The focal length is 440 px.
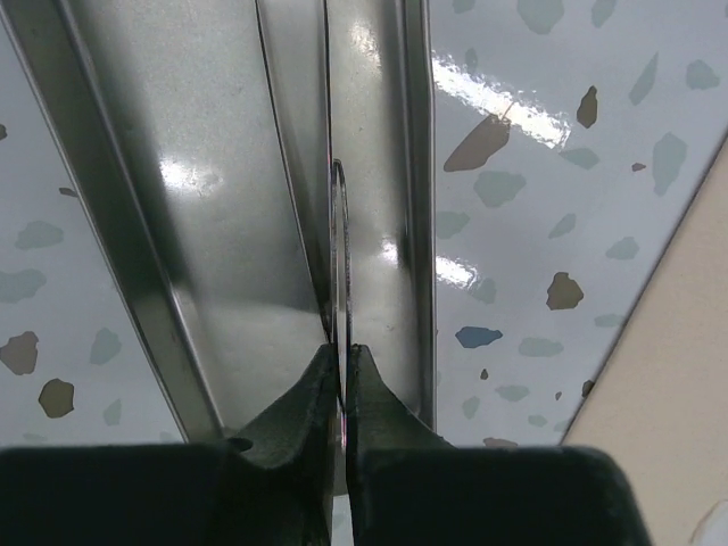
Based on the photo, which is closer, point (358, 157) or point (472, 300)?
point (358, 157)

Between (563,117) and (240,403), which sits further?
(240,403)

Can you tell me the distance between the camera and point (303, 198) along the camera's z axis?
0.469 ft

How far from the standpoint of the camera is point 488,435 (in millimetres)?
212

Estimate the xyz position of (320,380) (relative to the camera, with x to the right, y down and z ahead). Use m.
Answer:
(-0.013, 0.025, 0.108)

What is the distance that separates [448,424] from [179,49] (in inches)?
7.04

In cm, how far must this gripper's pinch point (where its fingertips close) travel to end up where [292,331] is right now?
2.9

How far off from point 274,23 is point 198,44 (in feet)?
0.070

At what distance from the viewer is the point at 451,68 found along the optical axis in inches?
5.13

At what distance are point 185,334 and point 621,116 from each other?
6.63 inches

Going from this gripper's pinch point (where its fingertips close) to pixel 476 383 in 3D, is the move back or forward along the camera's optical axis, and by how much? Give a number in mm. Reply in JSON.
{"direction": "forward", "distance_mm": 46}

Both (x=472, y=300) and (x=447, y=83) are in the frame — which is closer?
(x=447, y=83)

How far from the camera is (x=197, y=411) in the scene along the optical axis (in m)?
0.175

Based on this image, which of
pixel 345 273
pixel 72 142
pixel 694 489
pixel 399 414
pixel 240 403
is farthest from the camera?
pixel 694 489

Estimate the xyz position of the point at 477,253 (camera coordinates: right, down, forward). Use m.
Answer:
(0.039, -0.009, 0.162)

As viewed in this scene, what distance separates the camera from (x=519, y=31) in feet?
0.419

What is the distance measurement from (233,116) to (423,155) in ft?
0.192

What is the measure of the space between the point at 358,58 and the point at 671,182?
0.120 m

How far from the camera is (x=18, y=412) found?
0.169 meters

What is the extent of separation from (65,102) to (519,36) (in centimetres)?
12.8

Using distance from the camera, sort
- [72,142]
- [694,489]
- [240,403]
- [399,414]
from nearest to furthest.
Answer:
[399,414]
[72,142]
[240,403]
[694,489]

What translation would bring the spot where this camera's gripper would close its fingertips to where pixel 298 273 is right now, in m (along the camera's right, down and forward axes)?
(-0.017, -0.025, 0.008)

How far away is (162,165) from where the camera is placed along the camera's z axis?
132mm

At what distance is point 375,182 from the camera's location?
14.4 cm

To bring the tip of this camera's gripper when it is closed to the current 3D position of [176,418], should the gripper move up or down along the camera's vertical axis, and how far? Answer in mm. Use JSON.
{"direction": "down", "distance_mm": 29}

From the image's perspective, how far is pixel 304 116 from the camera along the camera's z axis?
5.15 inches

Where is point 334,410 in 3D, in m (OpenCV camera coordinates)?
(-0.008, 0.028, 0.094)
